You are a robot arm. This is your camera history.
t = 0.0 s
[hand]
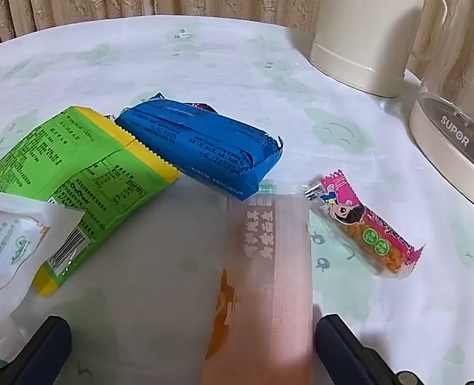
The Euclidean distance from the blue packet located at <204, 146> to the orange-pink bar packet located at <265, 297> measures 8.0 cm.
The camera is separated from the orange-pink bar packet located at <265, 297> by 11.1 cm.
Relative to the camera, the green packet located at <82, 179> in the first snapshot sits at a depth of 12.6 cm.
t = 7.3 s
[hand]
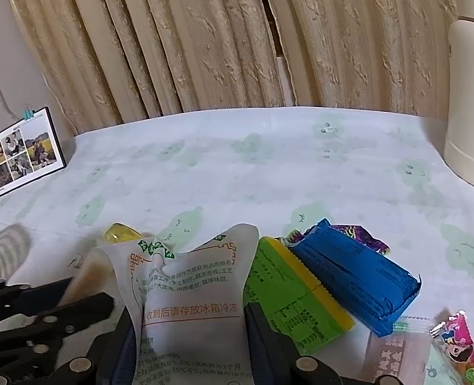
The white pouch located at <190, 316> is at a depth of 9.7 cm.
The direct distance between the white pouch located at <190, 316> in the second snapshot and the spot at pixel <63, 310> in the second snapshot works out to 8.8 cm.
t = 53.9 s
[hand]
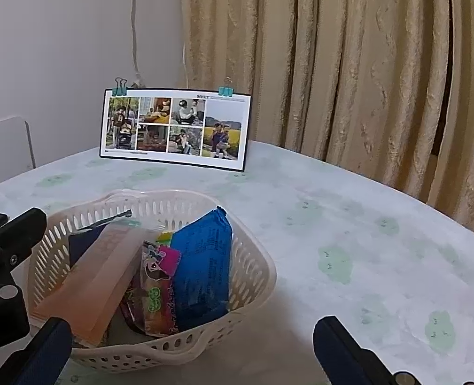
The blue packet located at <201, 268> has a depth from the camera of 17.5 cm.
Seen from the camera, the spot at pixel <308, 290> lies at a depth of 27.4 cm.
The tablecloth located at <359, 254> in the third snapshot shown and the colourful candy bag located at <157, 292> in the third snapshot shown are 27.7 cm apart.
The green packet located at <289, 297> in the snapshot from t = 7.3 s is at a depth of 16.8 cm.
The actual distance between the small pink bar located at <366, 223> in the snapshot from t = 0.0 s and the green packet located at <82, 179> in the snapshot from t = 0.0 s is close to 14.2 cm.
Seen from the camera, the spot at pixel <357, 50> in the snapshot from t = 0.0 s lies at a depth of 27.6 cm.
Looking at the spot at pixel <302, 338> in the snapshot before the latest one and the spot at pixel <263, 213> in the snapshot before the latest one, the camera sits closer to the spot at pixel <302, 338> in the snapshot before the latest one.
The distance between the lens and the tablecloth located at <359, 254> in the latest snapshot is 34.1 cm.
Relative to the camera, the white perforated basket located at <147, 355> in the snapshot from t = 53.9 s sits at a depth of 11.5 cm.
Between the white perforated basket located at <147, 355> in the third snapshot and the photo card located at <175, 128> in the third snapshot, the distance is 46.6 cm.
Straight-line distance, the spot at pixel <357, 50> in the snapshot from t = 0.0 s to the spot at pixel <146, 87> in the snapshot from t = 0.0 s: 22.7 cm.
